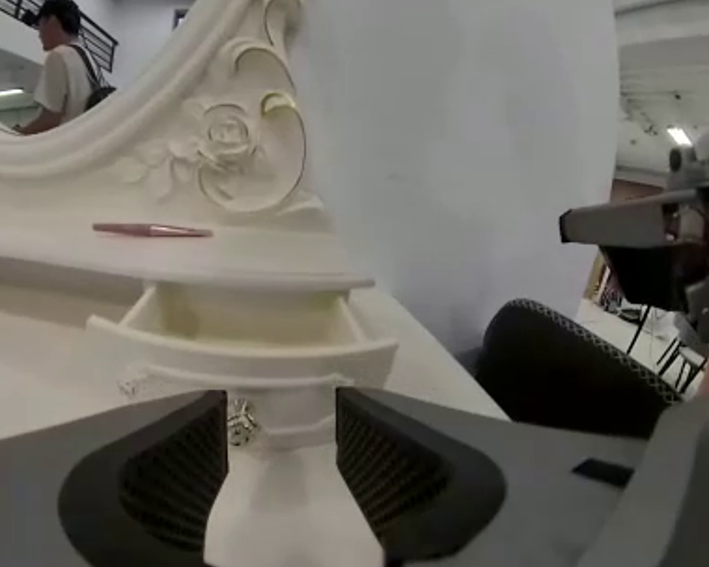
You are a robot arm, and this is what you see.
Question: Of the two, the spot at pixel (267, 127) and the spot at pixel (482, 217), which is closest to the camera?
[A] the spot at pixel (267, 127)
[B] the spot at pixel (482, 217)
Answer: [A] the spot at pixel (267, 127)

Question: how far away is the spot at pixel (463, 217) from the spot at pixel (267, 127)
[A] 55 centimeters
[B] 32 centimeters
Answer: [B] 32 centimeters

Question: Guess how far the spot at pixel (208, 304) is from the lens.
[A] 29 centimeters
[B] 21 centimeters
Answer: [B] 21 centimeters

